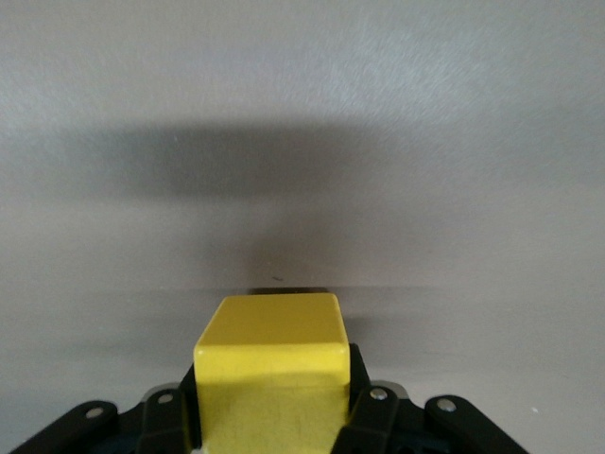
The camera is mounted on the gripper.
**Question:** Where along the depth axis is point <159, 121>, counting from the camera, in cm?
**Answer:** About 14.5 cm from the camera.

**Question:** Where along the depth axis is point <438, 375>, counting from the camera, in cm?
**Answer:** About 17.2 cm from the camera.

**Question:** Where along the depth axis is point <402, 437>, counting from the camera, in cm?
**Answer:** About 10.3 cm from the camera.

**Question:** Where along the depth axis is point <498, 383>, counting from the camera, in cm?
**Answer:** About 17.1 cm from the camera.

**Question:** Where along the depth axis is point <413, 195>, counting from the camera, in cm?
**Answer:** About 14.9 cm from the camera.

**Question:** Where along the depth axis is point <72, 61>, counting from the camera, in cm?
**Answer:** About 14.1 cm from the camera.

